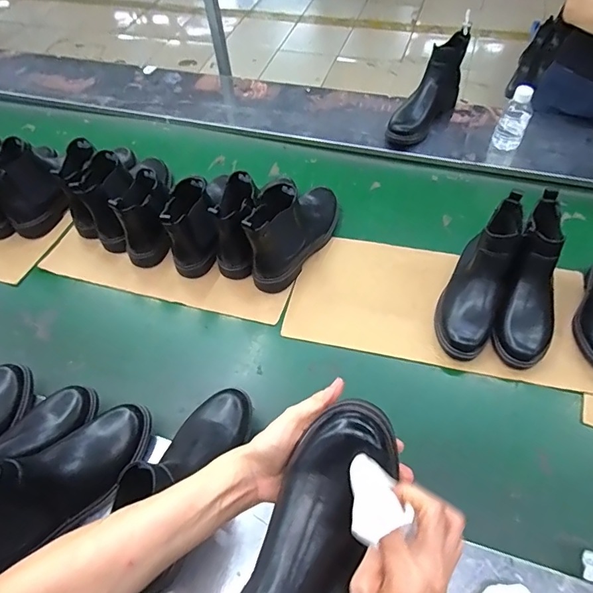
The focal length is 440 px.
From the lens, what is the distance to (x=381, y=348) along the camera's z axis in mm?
764

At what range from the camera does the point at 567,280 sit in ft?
2.722

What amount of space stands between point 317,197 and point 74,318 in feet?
1.767

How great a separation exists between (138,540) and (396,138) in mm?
969

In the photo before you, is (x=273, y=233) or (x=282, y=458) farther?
(x=273, y=233)

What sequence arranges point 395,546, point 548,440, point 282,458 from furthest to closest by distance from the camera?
point 548,440
point 282,458
point 395,546

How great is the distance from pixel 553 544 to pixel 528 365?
25.8 centimetres

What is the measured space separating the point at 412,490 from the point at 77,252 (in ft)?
2.877

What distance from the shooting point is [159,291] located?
0.884m

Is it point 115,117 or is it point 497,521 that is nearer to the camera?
point 497,521

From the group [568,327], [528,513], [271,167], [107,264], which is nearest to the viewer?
[528,513]

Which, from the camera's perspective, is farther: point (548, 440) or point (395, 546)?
point (548, 440)

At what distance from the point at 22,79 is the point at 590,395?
187.0 centimetres

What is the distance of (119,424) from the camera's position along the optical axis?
65.6cm

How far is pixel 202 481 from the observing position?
1.276ft

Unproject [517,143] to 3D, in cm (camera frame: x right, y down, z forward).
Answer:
(50.3, -34.9, 100.5)

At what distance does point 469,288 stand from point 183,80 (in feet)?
3.537

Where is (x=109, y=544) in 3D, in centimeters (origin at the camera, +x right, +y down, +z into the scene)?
(-14.6, 19.4, 34.4)

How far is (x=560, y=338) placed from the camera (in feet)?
2.435

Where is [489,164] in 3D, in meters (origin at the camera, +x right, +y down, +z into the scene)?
(0.444, -0.303, 1.014)

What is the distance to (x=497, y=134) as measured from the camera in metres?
1.013

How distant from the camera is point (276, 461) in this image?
1.258 ft

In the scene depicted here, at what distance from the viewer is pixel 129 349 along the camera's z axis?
2.693 feet
